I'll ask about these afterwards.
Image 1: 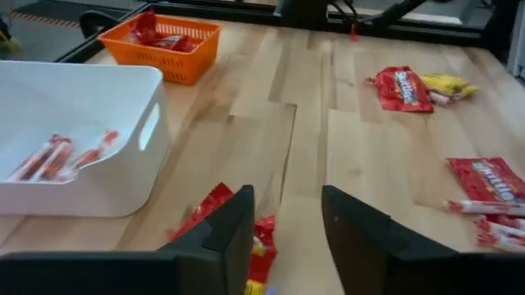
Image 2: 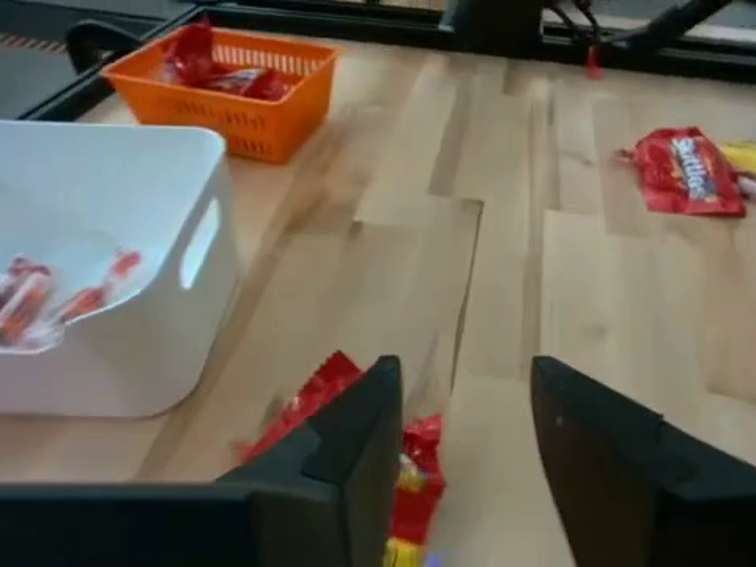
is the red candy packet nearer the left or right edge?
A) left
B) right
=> B) right
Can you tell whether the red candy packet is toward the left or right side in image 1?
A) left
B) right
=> B) right
